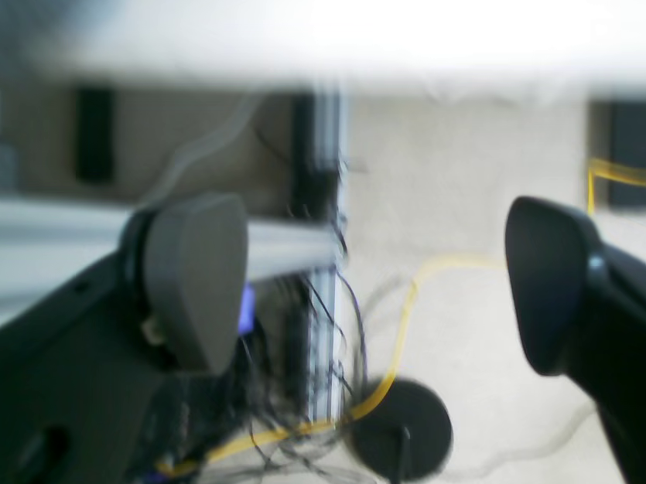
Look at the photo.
Relative to the camera, the point at column 357, row 144 sits at a depth of 858 mm.
The distance between the lens and the point at column 405, row 386 is 865 mm.
In this image, the depth of the point at column 445, row 292 is roughly 842 mm.
The depth of the point at column 484, row 472 is 833 mm.
As the crow flies, the point at column 484, row 472 to the point at column 360, row 228 is 567 mm.
The point at column 484, row 110 sits 799 mm from the camera.
